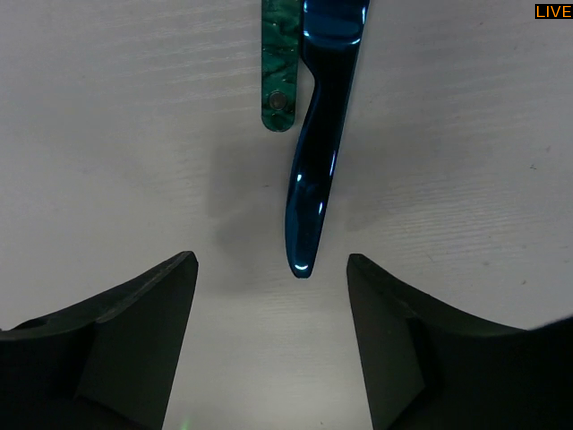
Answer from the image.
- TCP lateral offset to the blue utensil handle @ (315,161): 2 centimeters to the right
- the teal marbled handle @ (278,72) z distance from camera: 11 centimeters
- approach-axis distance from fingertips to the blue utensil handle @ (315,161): 2 centimeters
